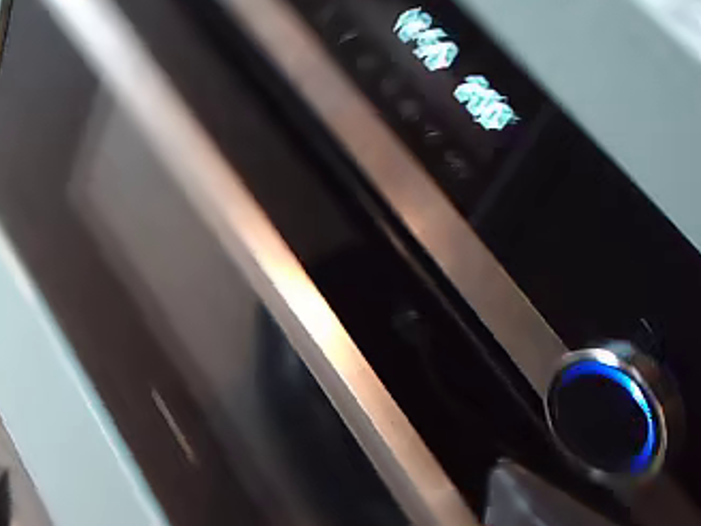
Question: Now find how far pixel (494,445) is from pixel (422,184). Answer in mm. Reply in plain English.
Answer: Pixel (494,445) lies at a distance from pixel (422,184) of about 120 mm.

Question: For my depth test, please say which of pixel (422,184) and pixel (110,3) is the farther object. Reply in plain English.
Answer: Comparing how far pixel (422,184) and pixel (110,3) are from the camera, the farther is pixel (110,3).

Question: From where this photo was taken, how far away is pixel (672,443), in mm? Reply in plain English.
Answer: From where the picture was taken, pixel (672,443) is about 376 mm away.

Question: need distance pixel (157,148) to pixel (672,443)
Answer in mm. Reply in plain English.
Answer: Going straight from pixel (157,148) to pixel (672,443) covers 308 mm.

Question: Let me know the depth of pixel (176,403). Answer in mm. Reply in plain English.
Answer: The depth of pixel (176,403) is 622 mm.

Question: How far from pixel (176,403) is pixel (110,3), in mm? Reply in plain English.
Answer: Pixel (176,403) lies at a distance from pixel (110,3) of about 254 mm.

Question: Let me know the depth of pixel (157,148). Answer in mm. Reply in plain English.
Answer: Pixel (157,148) lies at roughly 538 mm from the camera.

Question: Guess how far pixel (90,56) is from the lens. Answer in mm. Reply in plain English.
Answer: The photo places pixel (90,56) at a depth of 571 mm.

